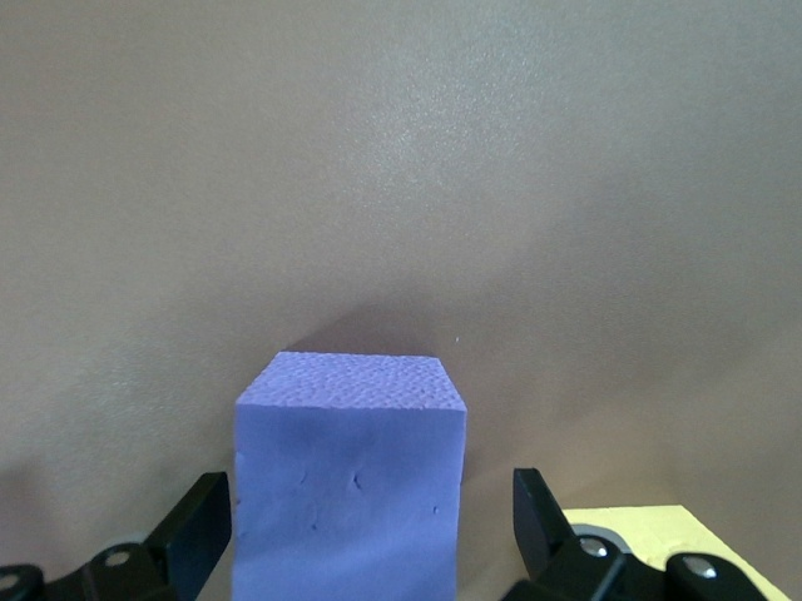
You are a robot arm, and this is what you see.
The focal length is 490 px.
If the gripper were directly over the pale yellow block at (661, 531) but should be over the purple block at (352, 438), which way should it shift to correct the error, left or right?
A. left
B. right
A. left

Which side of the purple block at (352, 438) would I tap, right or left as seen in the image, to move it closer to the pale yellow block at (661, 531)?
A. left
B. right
A. left

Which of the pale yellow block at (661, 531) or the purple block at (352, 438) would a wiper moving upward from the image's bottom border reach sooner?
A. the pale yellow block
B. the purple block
A. the pale yellow block

